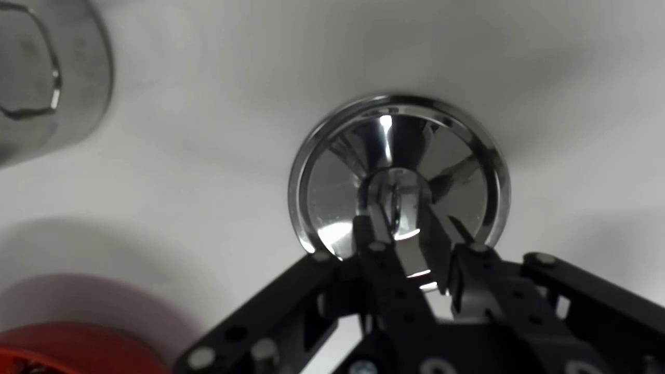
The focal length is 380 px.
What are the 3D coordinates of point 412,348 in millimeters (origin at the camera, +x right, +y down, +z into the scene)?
(16, 32, 77)

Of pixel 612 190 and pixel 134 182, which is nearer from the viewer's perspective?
pixel 612 190

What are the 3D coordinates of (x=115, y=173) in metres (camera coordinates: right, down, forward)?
(-0.111, -0.008, 0.194)

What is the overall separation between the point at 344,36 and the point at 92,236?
17.1 cm

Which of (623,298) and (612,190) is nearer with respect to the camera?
(623,298)

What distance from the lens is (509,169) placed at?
17.5cm

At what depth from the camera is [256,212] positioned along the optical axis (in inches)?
7.66

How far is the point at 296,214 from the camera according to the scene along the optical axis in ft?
0.603

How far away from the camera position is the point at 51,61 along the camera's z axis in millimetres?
138

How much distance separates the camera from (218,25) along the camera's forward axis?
163 mm

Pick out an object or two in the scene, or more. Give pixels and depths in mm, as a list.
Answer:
- silver lid (333, 192): 177 mm

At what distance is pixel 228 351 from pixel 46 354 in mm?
141

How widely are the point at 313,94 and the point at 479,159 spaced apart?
0.257ft

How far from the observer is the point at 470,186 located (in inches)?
6.64

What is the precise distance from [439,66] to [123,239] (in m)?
0.184

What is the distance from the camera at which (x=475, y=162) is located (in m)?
0.165

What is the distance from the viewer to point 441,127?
162mm
